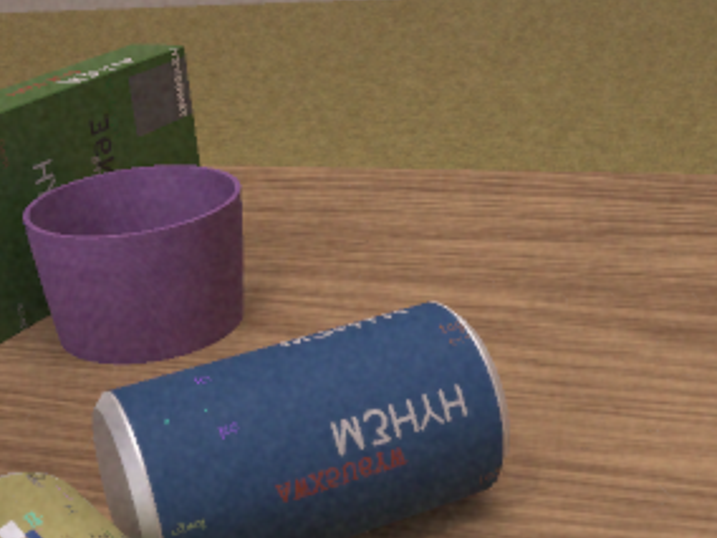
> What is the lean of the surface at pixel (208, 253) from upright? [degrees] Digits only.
5
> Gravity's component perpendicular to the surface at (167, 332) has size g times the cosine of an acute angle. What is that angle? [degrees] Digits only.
84
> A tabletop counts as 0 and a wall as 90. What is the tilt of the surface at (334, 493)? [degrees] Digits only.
90
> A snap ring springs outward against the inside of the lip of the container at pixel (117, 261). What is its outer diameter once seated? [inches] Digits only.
3.8
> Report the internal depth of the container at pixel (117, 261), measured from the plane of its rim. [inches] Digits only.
2.2
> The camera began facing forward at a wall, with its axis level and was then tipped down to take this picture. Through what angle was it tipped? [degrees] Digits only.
22
